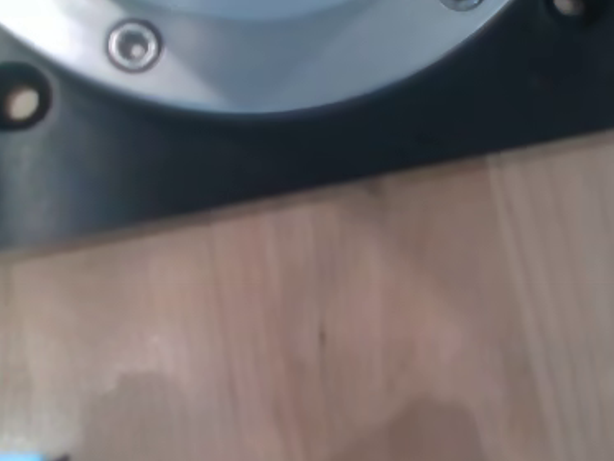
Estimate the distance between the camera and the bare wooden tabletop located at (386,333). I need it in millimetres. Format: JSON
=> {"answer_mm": 173}
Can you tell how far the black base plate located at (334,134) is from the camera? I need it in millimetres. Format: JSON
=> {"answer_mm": 158}
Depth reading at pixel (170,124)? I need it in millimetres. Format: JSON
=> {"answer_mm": 162}
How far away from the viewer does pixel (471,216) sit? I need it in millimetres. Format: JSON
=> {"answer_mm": 174}
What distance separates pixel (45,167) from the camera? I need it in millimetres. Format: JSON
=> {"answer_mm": 171}
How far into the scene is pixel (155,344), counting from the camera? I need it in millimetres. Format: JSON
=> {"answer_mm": 174}
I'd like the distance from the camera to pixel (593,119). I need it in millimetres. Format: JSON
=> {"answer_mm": 171}
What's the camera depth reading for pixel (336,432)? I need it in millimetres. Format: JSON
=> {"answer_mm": 173}
